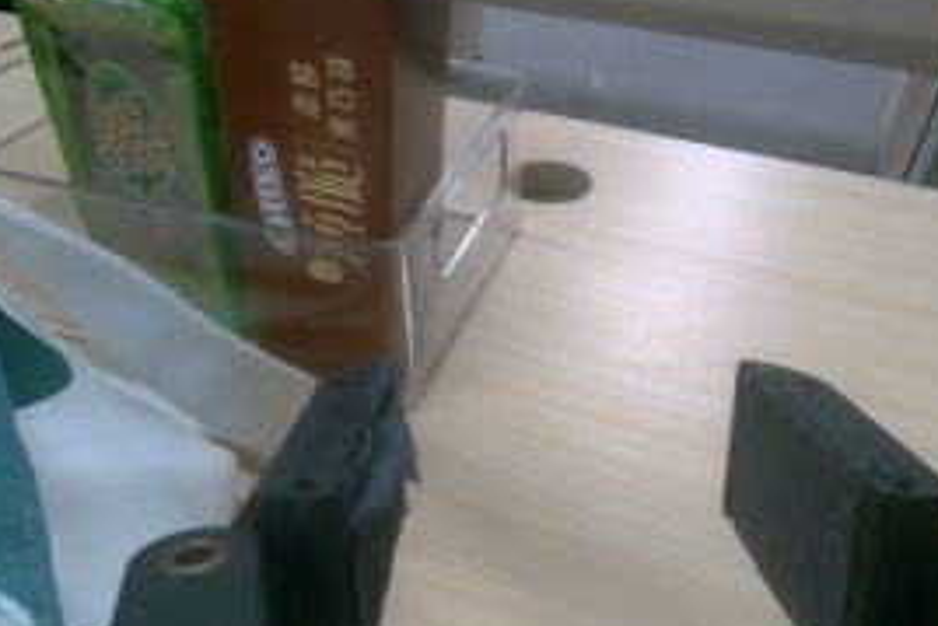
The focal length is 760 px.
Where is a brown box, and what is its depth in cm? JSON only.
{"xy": [330, 15], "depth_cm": 19.8}
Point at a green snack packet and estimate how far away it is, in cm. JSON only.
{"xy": [106, 5], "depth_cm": 24.6}
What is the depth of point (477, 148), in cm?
30.4
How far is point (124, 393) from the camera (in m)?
0.263
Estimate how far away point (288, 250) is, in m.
0.253
